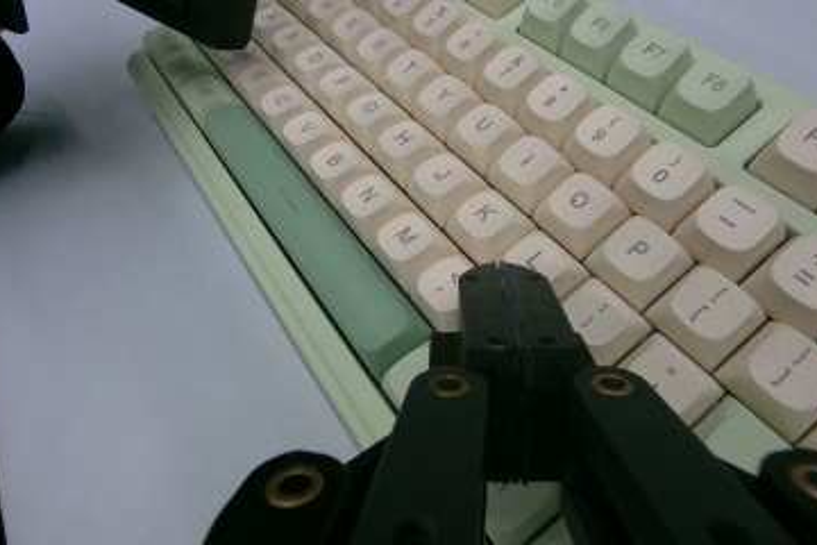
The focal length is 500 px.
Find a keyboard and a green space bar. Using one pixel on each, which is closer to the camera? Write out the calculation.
Keyboard: at (420, 139), depth ≈ 14.4 cm
Green space bar: at (384, 328), depth ≈ 11.8 cm
Compare the depths: 11.8 < 14.4
Closer to the camera: green space bar
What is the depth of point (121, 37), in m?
0.266
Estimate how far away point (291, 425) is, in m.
0.138
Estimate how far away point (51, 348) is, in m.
0.167
